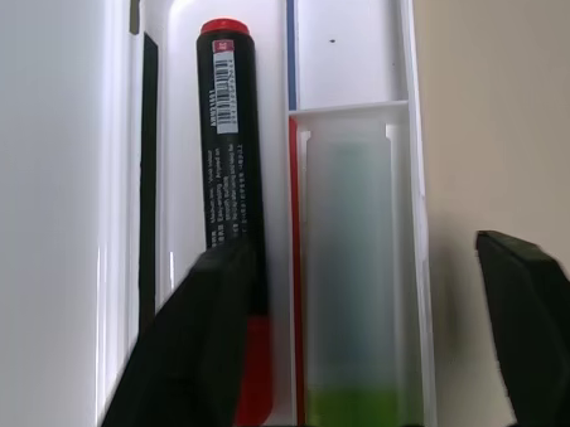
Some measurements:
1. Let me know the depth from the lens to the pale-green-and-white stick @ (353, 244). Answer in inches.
5.8
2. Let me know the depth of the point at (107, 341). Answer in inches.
5.9
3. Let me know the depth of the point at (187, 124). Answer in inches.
6.6
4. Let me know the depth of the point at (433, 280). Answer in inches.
5.8
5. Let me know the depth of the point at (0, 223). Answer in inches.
5.2
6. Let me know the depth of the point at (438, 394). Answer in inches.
5.6
